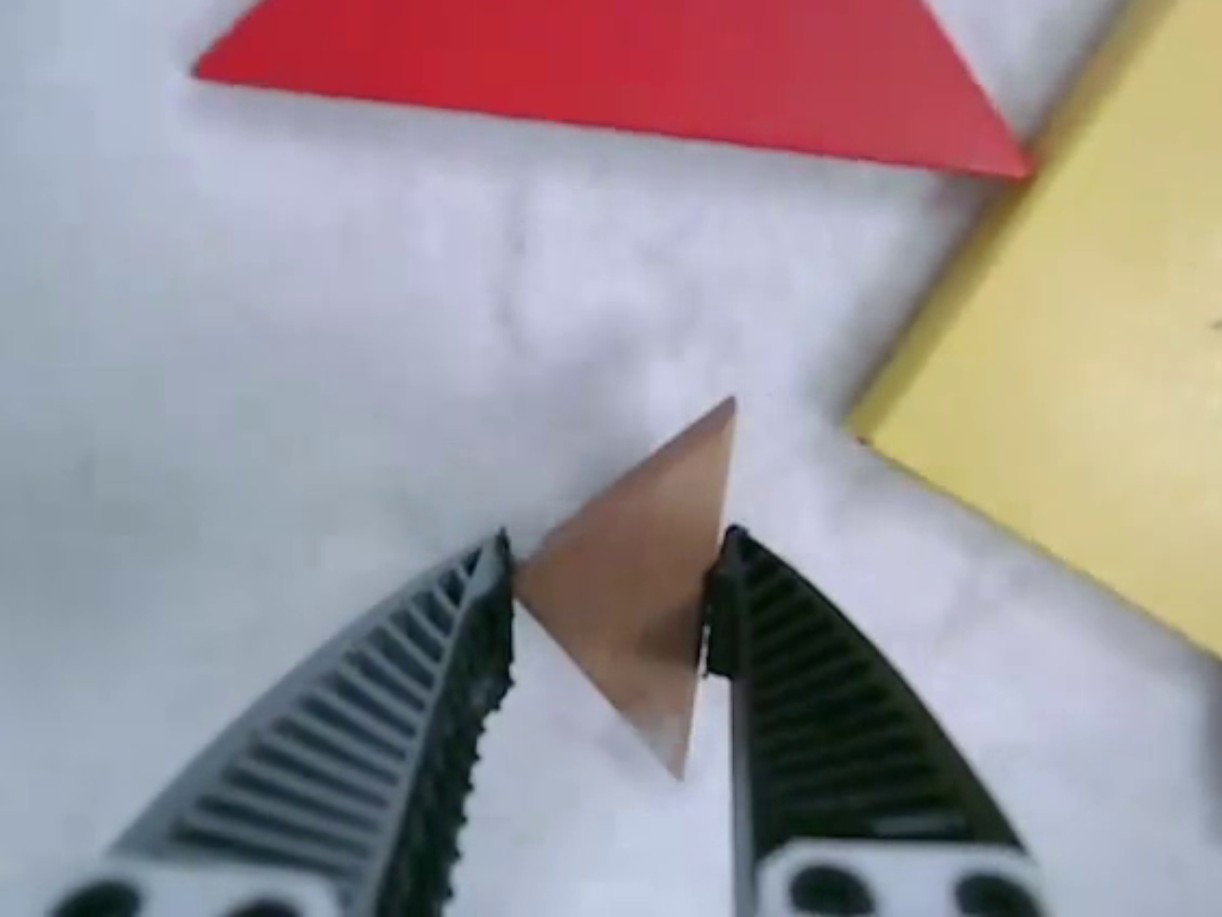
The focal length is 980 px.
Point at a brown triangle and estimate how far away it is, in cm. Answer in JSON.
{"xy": [616, 579], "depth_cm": 12.0}
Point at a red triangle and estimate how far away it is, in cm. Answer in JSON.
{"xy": [713, 7], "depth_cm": 10.6}
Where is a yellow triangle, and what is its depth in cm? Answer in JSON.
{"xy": [1069, 386], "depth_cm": 11.9}
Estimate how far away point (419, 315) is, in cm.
12.5
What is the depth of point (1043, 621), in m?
0.138
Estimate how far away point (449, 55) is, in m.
0.107
